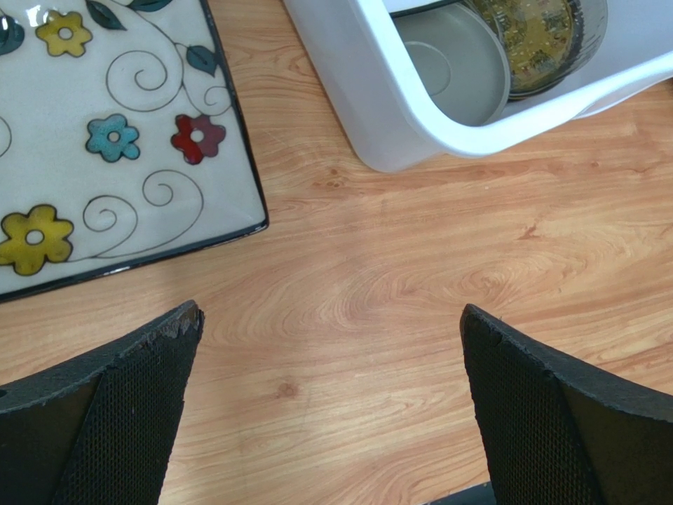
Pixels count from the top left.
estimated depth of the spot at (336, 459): 35.1cm
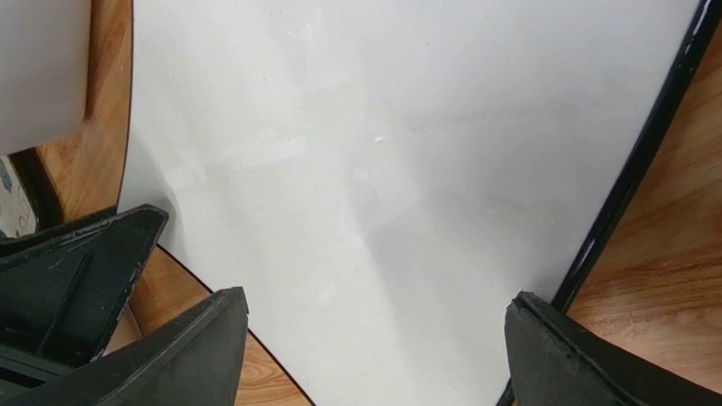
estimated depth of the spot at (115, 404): 7.9cm
